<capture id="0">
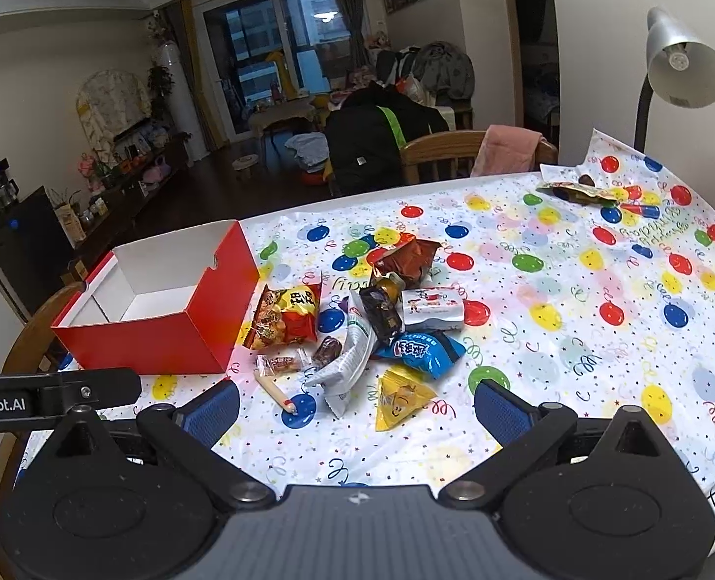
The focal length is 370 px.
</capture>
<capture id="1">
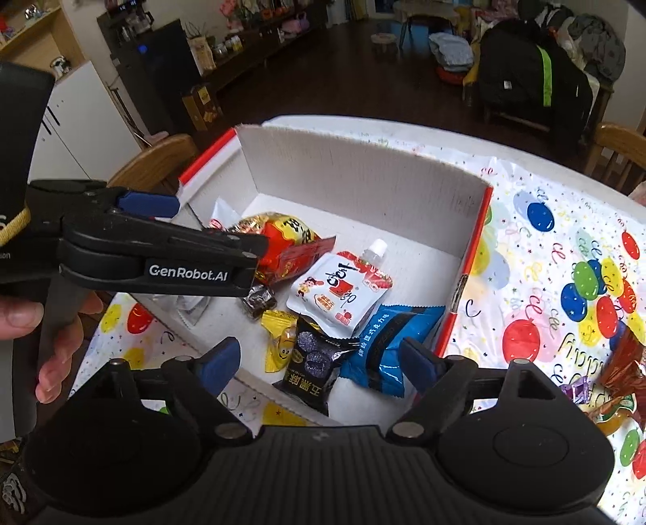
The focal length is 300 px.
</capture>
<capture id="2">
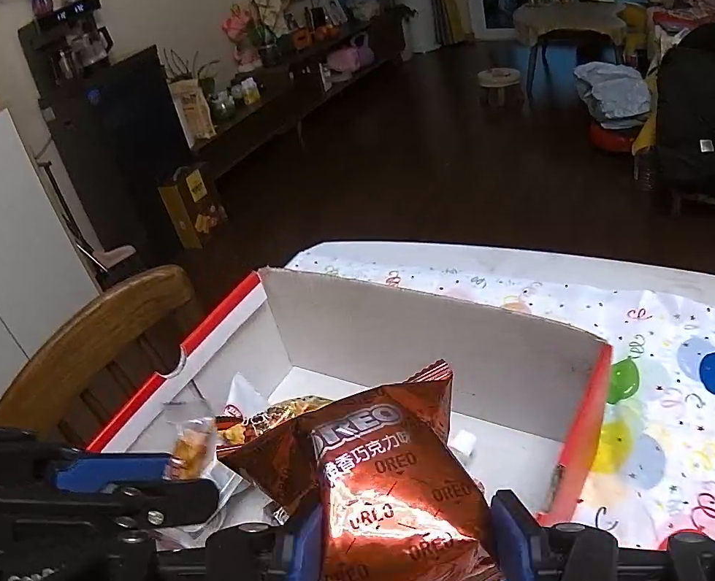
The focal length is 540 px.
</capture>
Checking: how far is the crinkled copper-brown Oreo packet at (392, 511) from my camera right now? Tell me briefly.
0.11 m.

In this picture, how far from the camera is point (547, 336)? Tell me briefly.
Point (547, 336) sits about 0.31 m away.

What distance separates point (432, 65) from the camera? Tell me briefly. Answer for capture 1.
The depth is 2.04 m.

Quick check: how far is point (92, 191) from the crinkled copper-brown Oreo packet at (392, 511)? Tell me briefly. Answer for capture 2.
Best guess: 2.35 m.

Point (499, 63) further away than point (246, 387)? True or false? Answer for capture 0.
True.

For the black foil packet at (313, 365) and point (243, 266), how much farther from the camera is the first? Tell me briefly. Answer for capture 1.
About 0.08 m.

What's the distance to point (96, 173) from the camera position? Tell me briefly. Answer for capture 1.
Maybe 1.35 m.

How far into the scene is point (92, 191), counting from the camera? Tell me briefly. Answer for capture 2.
Close to 2.12 m.

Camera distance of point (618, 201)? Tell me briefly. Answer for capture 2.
1.89 m, roughly.

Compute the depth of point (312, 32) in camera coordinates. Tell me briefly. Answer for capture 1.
Somewhere near 3.07 m.

